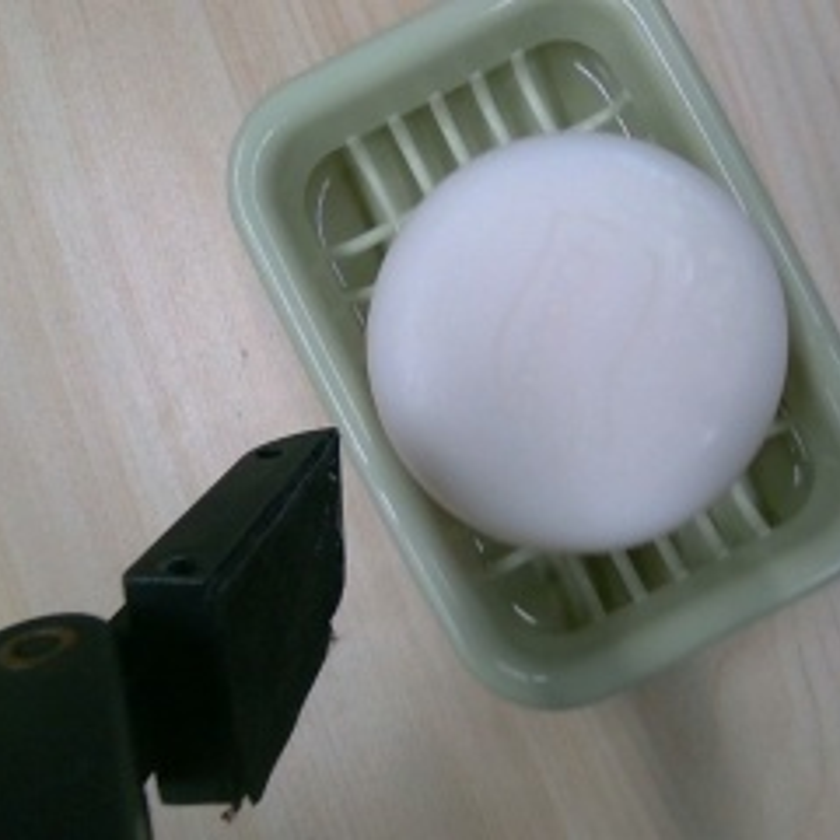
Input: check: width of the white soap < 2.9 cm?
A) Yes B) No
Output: B
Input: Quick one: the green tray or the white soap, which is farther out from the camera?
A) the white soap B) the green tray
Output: B
